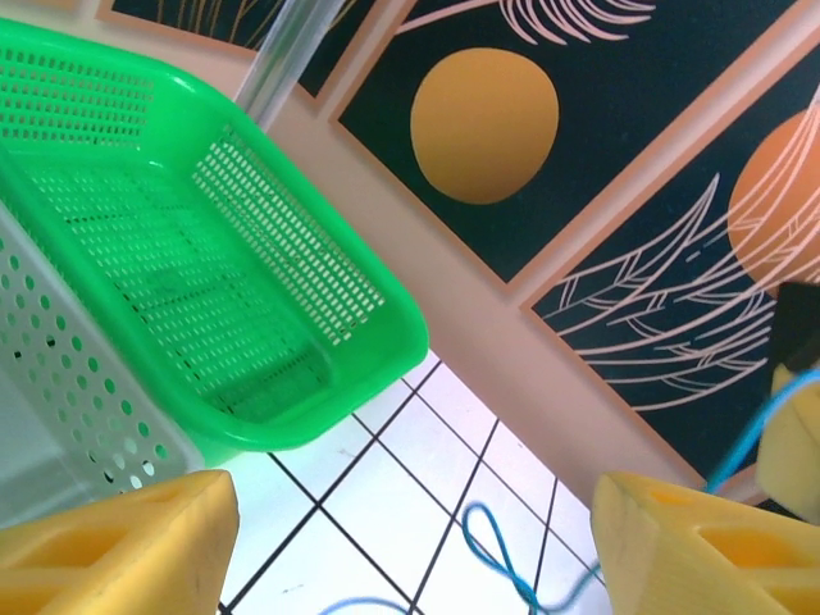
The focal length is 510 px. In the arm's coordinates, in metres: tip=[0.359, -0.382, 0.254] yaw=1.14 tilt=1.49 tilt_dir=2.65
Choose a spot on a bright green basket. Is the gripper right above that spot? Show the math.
Bright green basket: at (244, 301)
Spot straight below the gripper: below the picture
Error right in the picture ≈ -0.024 m
Error up in the picture ≈ 0.338 m
Picture right, in the arm's axes = (cos(yaw), sin(yaw)) = (cos(1.14), sin(1.14)) = (0.418, 0.909)
Picture up, in the arm's axes = (-sin(yaw), cos(yaw)) = (-0.909, 0.418)
Move = error right · picture right + error up · picture up = -0.024 · (0.418, 0.909) + 0.338 · (-0.909, 0.418) = (-0.317, 0.119) m
Target = tip + move = (0.359, -0.382) + (-0.317, 0.119) = (0.042, -0.263) m
Distance to move = √((-0.317)² + 0.119²) = 0.339 m
Lined up (within 0.02 m)? 0.339 ≥ 0.02, so no
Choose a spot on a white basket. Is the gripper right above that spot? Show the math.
White basket: at (83, 436)
Spot straight below the gripper: below the picture
Error right in the picture ≈ -0.067 m
Error up in the picture ≈ 0.133 m
Picture right, in the arm's axes = (cos(yaw), sin(yaw)) = (cos(1.14), sin(1.14)) = (0.418, 0.909)
Picture up, in the arm's axes = (-sin(yaw), cos(yaw)) = (-0.909, 0.418)
Move = error right · picture right + error up · picture up = -0.067 · (0.418, 0.909) + 0.133 · (-0.909, 0.418) = (-0.149, -0.005) m
Target = tip + move = (0.359, -0.382) + (-0.149, -0.005) = (0.210, -0.387) m
Distance to move = √((-0.149)² + (-0.005)²) = 0.149 m
Lined up (within 0.02 m)? 0.149 ≥ 0.02, so no
